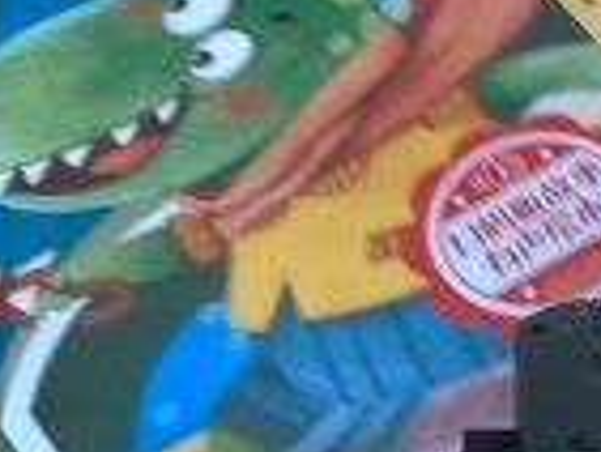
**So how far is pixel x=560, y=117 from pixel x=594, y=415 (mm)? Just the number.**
71

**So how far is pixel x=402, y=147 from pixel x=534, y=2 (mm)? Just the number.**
35

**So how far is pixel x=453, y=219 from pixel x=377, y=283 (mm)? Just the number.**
14

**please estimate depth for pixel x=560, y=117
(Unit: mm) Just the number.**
135

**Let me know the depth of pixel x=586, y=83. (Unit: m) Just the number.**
0.137

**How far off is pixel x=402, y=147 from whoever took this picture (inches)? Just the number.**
5.5

